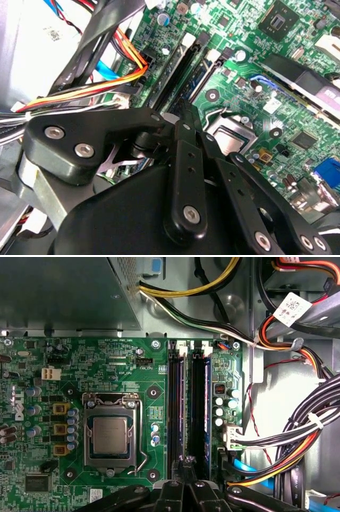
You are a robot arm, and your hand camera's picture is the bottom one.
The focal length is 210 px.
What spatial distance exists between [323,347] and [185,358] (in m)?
0.130

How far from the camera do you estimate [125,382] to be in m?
0.190

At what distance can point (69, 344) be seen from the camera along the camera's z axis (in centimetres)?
19.0

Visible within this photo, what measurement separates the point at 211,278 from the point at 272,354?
0.094 metres

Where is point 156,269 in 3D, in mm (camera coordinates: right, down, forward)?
(-13, -113, 200)

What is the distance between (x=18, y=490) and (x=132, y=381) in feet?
0.470

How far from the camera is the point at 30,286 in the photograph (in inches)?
4.41

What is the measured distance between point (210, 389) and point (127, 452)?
0.091 m

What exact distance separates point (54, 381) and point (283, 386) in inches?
8.55

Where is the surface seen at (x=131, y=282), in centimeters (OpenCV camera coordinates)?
(-2.5, -7.0, 14.1)

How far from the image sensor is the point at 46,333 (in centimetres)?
19.6

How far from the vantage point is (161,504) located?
0.281 feet

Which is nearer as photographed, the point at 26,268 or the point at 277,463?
the point at 26,268

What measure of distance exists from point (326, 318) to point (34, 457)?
0.805 feet

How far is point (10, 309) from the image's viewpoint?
0.482ft

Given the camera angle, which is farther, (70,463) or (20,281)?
(70,463)

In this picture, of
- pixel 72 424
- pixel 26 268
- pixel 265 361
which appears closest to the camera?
pixel 26 268

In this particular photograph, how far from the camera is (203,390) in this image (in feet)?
0.591

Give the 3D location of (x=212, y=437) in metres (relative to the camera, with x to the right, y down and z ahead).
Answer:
(0.038, 0.044, 0.186)

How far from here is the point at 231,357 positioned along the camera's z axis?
19.1 centimetres

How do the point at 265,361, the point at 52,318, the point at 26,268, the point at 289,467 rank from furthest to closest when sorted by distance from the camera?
1. the point at 265,361
2. the point at 52,318
3. the point at 289,467
4. the point at 26,268

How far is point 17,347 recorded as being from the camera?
0.620ft
